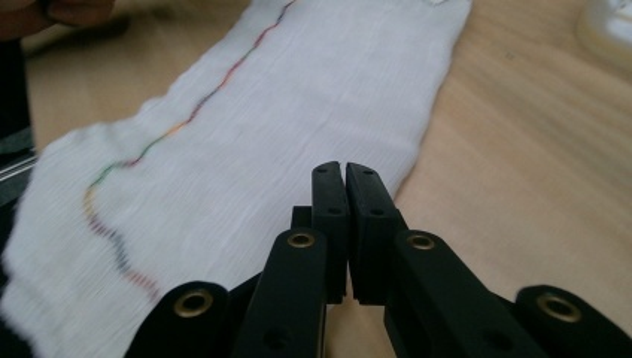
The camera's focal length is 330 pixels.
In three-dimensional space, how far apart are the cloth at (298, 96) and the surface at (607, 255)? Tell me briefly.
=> Around 0.151 meters, point to point.
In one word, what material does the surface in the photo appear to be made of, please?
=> Wood
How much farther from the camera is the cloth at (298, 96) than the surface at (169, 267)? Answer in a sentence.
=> The gap is 0.059 meters.
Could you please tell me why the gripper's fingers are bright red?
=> The gripper's fingers are actually black, not bright red.
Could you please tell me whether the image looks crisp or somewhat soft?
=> The image looks somewhat soft and slightly blurry.
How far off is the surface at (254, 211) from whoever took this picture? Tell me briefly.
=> 0.134 meters.
